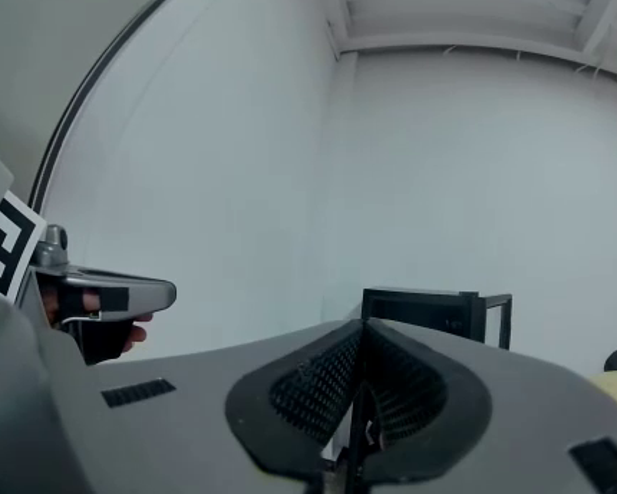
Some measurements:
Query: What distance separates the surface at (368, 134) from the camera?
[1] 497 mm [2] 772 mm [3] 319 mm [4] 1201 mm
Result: [4] 1201 mm
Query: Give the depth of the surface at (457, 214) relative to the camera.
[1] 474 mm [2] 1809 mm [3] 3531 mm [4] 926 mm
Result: [4] 926 mm
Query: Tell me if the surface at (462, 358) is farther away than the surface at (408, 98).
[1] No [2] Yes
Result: [1] No
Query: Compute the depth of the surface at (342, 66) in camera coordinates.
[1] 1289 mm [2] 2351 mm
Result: [1] 1289 mm
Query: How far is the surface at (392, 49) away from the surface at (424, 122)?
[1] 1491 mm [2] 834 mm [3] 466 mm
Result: [2] 834 mm
